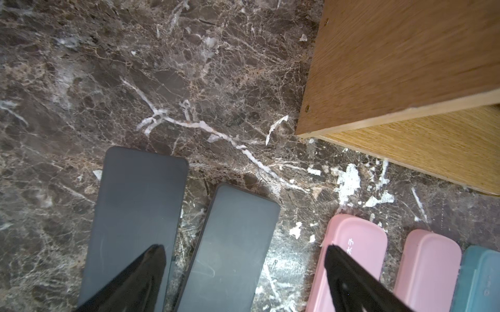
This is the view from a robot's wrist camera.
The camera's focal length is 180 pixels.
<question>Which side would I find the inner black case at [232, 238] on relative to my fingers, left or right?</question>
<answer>left</answer>
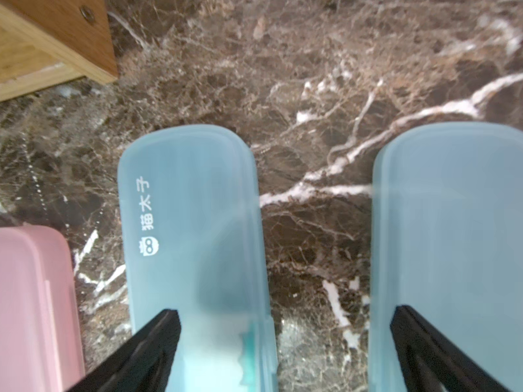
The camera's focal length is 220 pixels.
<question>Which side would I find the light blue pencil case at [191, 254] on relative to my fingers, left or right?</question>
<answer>left</answer>
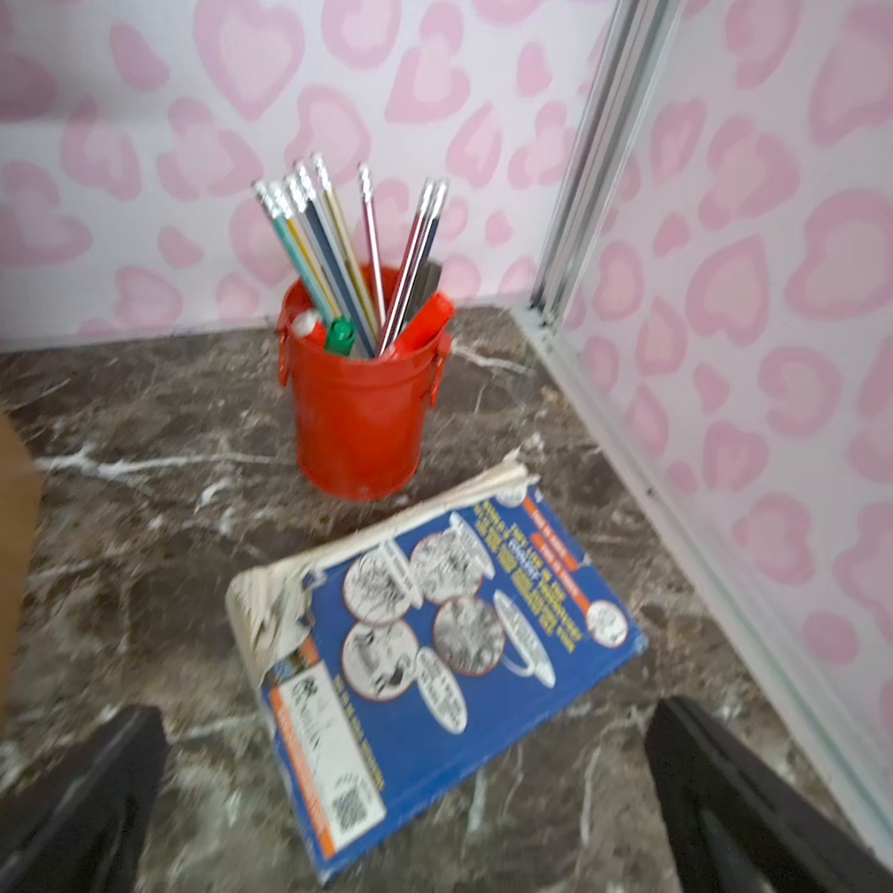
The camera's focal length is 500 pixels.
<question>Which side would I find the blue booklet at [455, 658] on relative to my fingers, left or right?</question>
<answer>right</answer>
